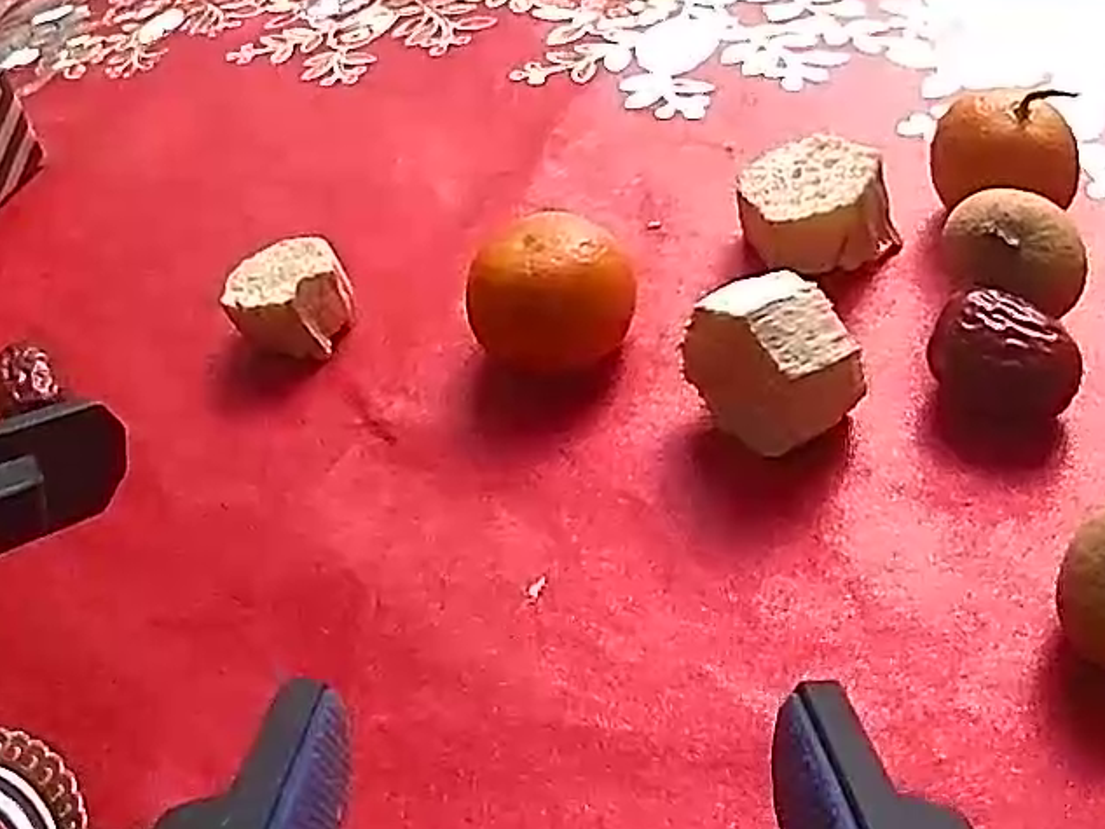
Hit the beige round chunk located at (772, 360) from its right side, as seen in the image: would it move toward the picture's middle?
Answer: yes
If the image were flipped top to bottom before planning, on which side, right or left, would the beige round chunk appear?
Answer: right
